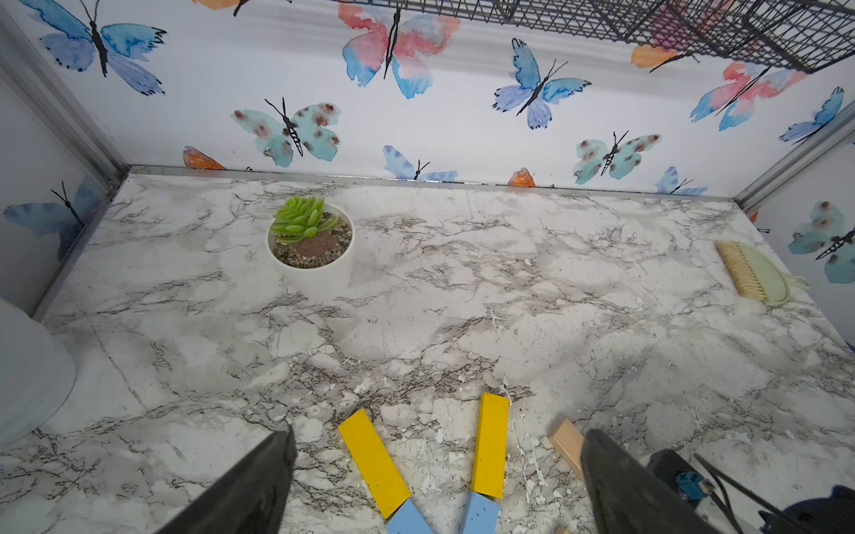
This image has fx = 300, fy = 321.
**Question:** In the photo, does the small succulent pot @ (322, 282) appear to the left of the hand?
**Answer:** yes

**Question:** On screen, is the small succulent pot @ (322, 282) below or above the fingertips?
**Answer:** above

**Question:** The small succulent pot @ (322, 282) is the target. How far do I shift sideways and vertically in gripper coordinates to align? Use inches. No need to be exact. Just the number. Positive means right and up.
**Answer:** -5, -3

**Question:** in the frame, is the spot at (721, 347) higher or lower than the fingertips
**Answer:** higher

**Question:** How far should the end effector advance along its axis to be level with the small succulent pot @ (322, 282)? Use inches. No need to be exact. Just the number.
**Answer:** 9

